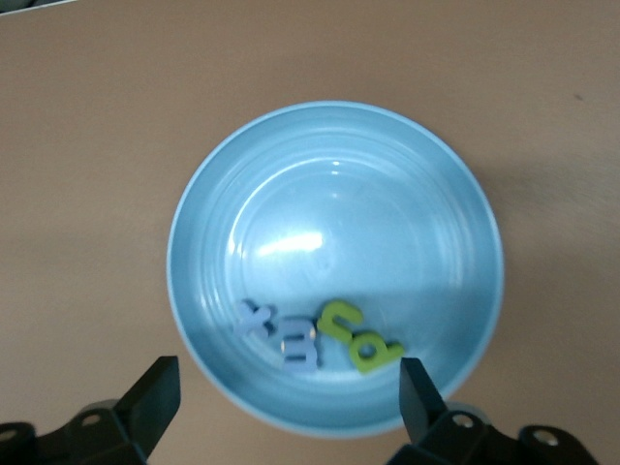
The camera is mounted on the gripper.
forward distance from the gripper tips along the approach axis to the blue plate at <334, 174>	0.082 meters
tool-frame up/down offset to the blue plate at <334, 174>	0.094 meters up
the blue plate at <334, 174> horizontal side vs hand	right
